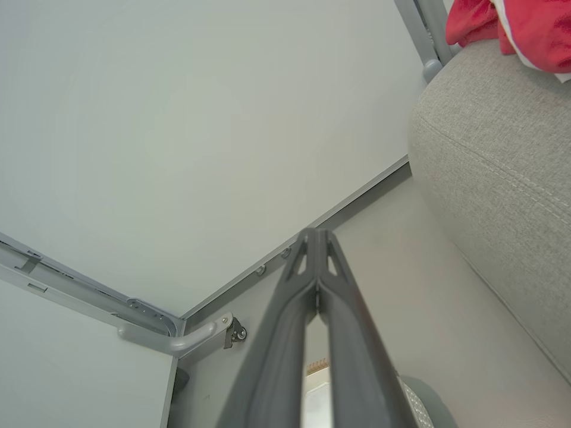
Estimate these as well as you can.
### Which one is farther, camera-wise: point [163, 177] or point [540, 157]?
Between point [163, 177] and point [540, 157], the object deeper in the scene is point [163, 177].

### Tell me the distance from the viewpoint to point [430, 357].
The estimated depth of point [430, 357] from the camera is 47.6 centimetres.

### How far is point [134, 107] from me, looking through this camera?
From the viewpoint of this photo, point [134, 107] is 58.7 centimetres away.

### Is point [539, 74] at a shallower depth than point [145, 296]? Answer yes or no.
yes

